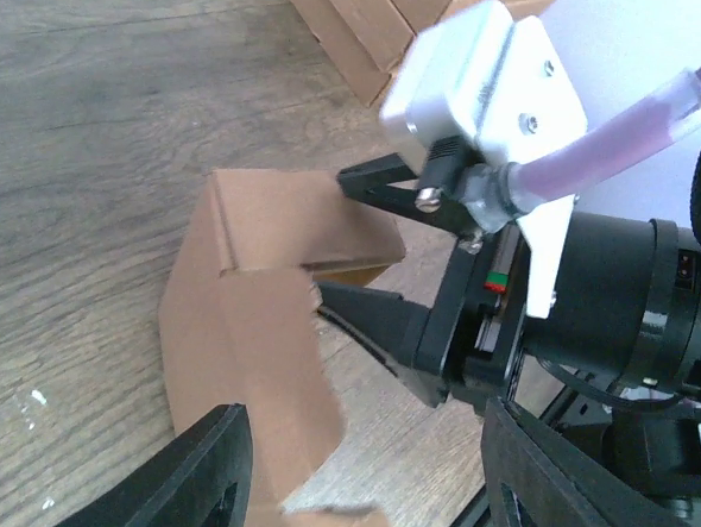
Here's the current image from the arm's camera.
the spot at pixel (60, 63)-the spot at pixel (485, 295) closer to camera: the spot at pixel (485, 295)
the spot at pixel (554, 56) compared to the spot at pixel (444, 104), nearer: the spot at pixel (444, 104)
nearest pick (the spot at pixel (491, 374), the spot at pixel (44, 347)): the spot at pixel (491, 374)
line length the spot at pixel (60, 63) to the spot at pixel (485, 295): 40.7 cm
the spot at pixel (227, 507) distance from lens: 8.8 cm
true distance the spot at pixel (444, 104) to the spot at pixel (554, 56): 4.4 cm
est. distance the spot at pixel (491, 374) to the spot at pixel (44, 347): 30.0 cm
